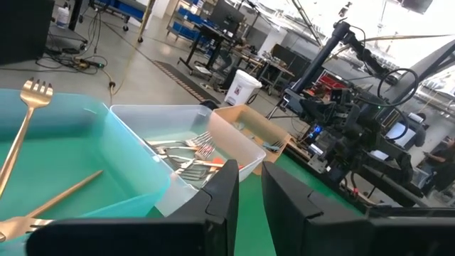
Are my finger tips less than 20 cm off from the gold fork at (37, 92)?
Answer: no
